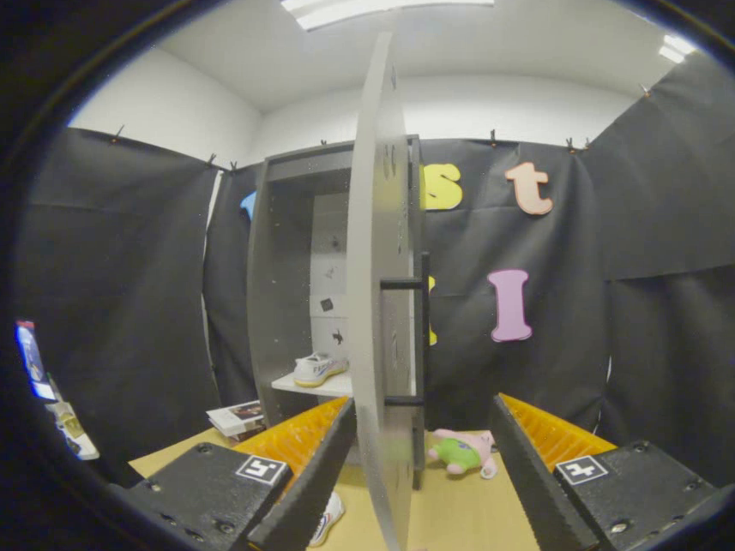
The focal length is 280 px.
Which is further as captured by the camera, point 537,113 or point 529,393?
point 537,113

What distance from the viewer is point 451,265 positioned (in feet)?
3.53

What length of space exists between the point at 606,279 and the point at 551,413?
711 mm

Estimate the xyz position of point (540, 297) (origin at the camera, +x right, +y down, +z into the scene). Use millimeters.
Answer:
(674, 90, 949)

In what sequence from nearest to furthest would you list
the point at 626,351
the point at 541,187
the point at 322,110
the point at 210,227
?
the point at 626,351 < the point at 541,187 < the point at 210,227 < the point at 322,110

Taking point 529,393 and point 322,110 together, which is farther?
point 322,110

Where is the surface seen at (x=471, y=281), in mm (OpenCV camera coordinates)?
(403, 23, 1045)

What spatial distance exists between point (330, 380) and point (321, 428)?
586 mm

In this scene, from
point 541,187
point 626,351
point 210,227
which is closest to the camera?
point 626,351

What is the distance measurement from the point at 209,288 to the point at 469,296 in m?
1.20

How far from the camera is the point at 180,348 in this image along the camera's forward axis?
1.05m

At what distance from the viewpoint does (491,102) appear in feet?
4.07

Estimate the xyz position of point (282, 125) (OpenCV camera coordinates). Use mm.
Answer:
(-691, -1285, 1756)

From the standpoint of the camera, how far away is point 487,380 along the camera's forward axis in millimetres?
974

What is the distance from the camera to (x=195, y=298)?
1181 mm

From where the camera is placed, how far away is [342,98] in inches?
64.68

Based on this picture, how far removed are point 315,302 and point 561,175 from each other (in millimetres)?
1184

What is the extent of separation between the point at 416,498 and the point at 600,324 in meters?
1.02

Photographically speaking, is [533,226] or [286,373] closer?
[286,373]

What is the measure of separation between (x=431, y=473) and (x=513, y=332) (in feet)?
2.24

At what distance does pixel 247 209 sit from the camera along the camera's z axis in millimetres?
1252

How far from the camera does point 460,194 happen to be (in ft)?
3.58

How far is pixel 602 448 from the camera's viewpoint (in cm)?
5.6
